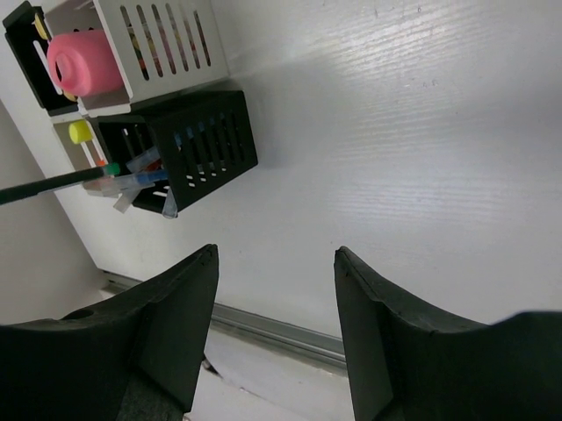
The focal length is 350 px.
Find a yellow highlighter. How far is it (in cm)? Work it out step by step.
Pixel: (79, 132)
Edges: (76, 121), (82, 142)
Apparent size = sqrt((82 - 76)**2 + (142 - 121)**2) = 22 px
Real size ~ 2.0 cm
Depth = focal length * real size / apparent size = 350 * 2.0 / 22 = 31.8 cm
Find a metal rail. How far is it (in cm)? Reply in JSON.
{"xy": [281, 326], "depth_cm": 47.9}
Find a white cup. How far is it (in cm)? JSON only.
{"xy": [167, 44], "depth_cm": 26.4}
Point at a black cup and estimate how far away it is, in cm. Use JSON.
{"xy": [206, 145], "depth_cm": 29.4}
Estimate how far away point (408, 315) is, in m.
0.07
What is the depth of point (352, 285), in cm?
10.5
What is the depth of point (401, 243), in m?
0.30
